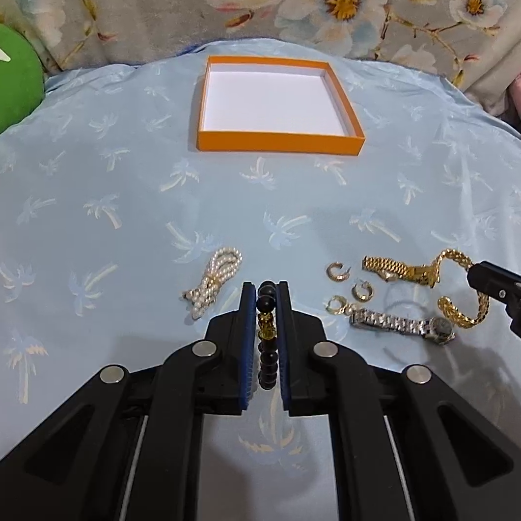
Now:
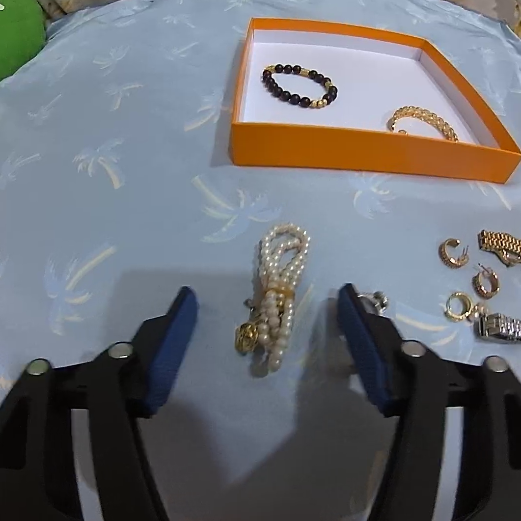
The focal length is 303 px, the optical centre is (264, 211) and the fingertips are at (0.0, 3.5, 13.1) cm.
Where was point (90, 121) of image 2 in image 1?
[92, 178]
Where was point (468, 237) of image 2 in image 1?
[353, 261]
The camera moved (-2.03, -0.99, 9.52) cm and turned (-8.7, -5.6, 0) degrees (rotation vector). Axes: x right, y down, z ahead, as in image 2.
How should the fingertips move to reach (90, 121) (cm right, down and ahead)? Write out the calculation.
In image 1: (92, 178)
Lens distortion: large, but it mostly cancels out here
With the camera's turn undone = (92, 178) rotated by (8.7, 5.6, 0) degrees = (125, 133)
Disparity in x = 125 - 90 = 35 px
Pixels from centre = 125 - 264 = -139 px
Depth = (focal length · move right - pixels from centre · move ahead) / disparity = (303 · (-2.03) - (-139) · 9.52) / 35 = (-615.09 - (-1323.28)) / 35 = 708.19 / 35 = 20.2 cm
Right of the camera ≈ -13.7 cm
Down from the camera ≈ -7.1 cm
Offset = (right, down, depth) - fingertips = (-13.7, -7.1, 20.2) - (0.0, 3.5, 13.1) = (-13.7, -10.6, 7.1) cm
Between the fingers? no
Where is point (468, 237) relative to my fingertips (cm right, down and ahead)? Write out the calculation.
In image 1: (353, 261)
Lens distortion: too large to triangulate
Estimated depth ≈ 14.9 cm
Right of the camera ≈ 12.0 cm
Down from the camera ≈ 1.5 cm
Offset = (right, down, depth) - fingertips = (12.0, 1.5, 14.9) - (0.0, 3.5, 13.1) = (12.0, -2.0, 1.8) cm
Between the fingers? no
